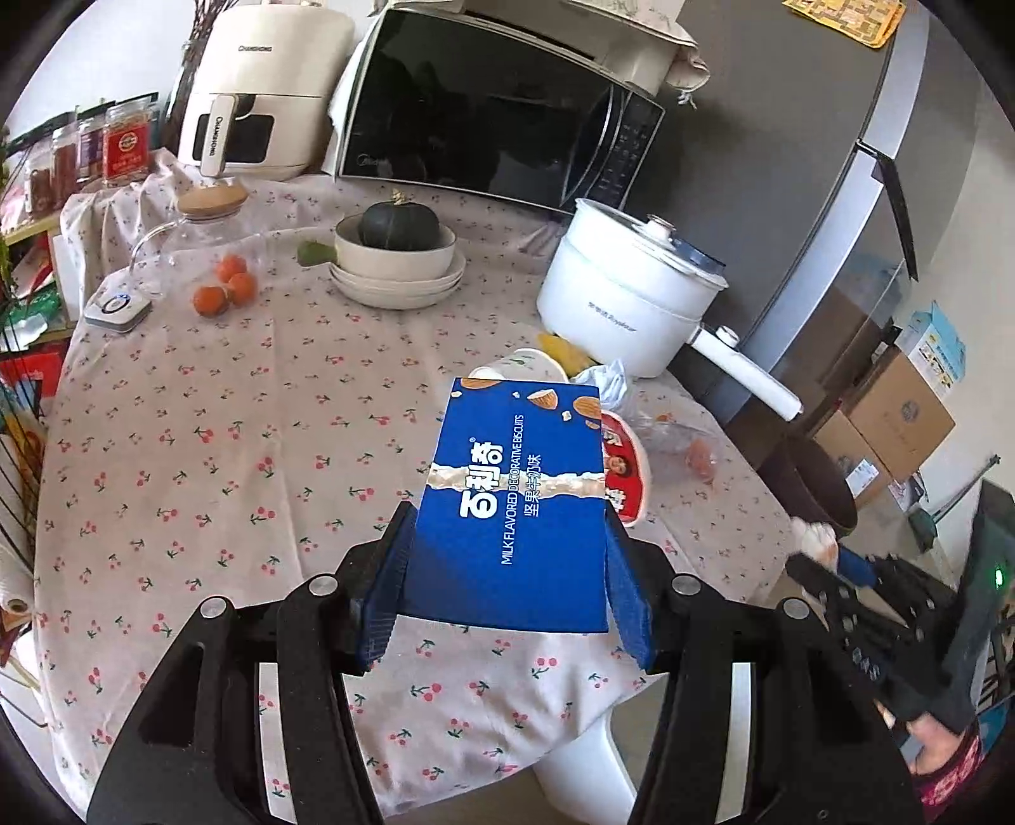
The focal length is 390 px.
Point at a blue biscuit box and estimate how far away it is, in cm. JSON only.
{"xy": [509, 545], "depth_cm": 10.3}
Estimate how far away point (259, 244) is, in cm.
40.7
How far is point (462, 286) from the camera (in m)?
0.531
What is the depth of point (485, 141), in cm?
44.2
